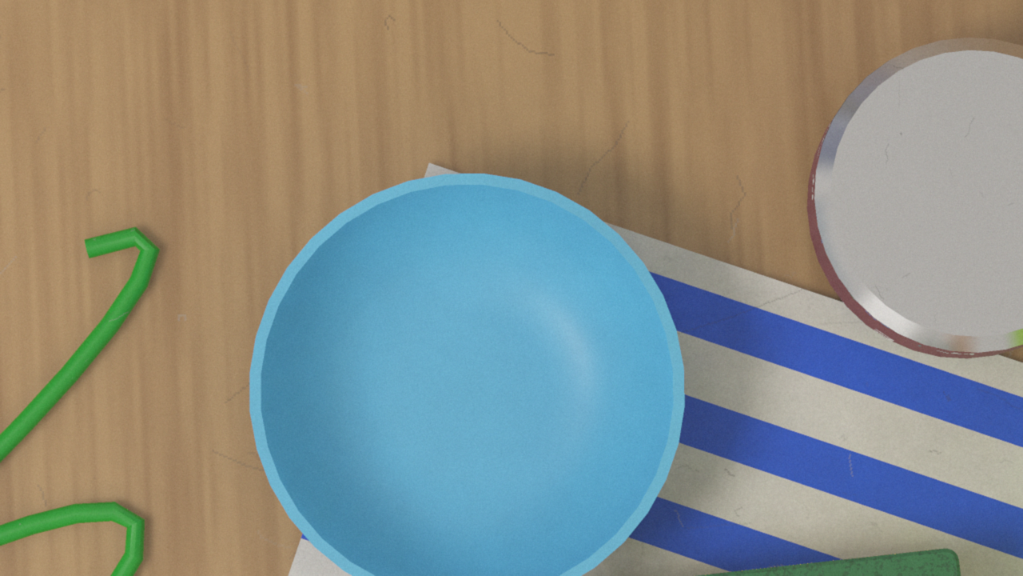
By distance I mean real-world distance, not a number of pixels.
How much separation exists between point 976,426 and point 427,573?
0.157m

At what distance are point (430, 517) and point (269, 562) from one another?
0.153 ft

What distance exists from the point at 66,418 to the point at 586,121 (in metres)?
0.165

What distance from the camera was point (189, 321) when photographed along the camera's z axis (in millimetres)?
1097

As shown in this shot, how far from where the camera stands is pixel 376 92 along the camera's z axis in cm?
110.2

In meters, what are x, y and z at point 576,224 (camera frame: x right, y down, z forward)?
(0.018, -0.017, 1.068)

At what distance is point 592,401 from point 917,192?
10.6 cm

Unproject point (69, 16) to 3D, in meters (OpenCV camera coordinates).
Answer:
(-0.123, -0.075, 1.103)

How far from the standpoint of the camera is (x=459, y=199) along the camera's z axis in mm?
1072

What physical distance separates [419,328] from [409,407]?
2.2cm

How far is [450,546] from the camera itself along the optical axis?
107.9cm

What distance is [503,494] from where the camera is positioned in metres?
1.086

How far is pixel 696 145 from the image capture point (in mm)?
1100

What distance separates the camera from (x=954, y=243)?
106.1cm

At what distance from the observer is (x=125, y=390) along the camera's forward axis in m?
1.095

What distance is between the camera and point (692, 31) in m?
1.103

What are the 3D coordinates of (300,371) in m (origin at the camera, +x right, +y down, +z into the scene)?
(-0.057, 0.023, 1.078)

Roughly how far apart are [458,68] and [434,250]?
54 millimetres
